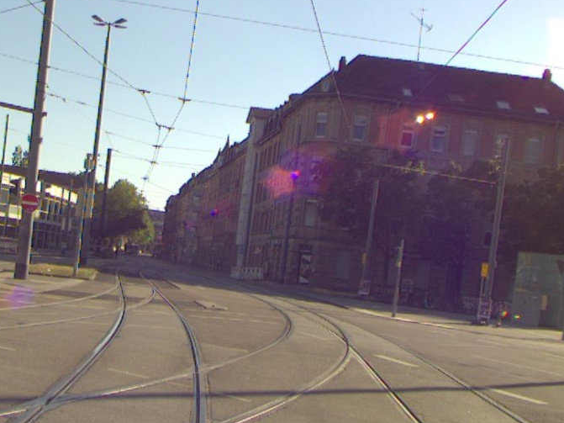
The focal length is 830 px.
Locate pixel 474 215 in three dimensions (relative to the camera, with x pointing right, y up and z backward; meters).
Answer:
(15.20, -0.45, -72.10)

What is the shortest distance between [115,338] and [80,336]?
0.70 meters

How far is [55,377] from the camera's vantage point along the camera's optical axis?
8.78 metres

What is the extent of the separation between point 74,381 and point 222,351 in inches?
212

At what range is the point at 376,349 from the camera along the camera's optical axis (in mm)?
18517

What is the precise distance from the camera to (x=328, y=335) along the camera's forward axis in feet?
68.3

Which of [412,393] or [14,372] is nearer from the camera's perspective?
[14,372]

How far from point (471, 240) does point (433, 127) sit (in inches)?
373

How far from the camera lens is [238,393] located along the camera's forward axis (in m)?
9.56

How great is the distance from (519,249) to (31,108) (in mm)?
46020

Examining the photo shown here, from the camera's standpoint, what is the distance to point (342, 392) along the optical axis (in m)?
11.0

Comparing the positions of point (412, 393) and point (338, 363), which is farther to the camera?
point (338, 363)

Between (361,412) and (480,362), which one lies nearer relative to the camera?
(361,412)

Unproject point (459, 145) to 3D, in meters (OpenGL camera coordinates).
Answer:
(13.95, 5.02, -72.06)

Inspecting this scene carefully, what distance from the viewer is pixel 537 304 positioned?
51464 mm

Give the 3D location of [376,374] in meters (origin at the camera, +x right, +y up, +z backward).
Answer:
(1.46, -2.54, -13.83)

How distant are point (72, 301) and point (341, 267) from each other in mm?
50822

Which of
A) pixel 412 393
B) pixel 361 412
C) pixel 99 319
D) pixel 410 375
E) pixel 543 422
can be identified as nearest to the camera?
pixel 361 412

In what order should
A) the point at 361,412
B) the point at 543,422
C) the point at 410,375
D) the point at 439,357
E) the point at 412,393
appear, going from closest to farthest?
the point at 361,412, the point at 543,422, the point at 412,393, the point at 410,375, the point at 439,357

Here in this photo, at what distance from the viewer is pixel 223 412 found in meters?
8.19

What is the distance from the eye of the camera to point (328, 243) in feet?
228

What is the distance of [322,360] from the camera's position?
14.6m

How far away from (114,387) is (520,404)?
636 cm
